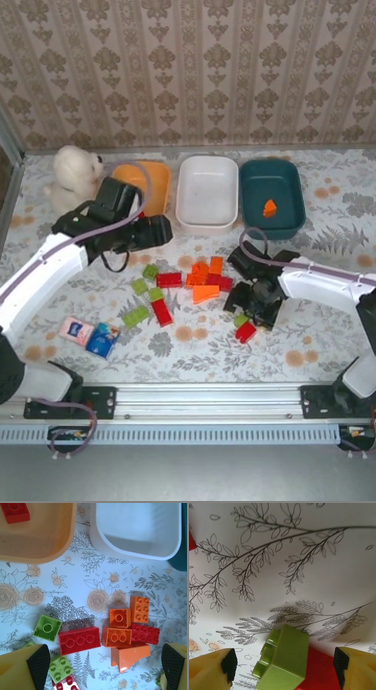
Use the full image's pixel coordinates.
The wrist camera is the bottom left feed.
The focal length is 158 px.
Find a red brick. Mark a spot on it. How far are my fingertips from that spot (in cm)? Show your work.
Where the fingertips would meet: at (105, 650), depth ≈ 9.4 cm
Red brick: at (79, 640), depth ≈ 24.2 cm
Forward = object depth − fingertip depth = 24.2 − 9.4 = 14.8 cm
Right of the fingertips ≈ -3.8 cm
Down from the fingertips ≈ 3.8 cm
Straight-line distance = √(forward² + right² + down²) = √(14.8² + (-3.8)² + 3.8²) = 15.7 cm
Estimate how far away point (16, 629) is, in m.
0.23
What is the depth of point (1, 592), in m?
0.22
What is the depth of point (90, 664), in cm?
26.9
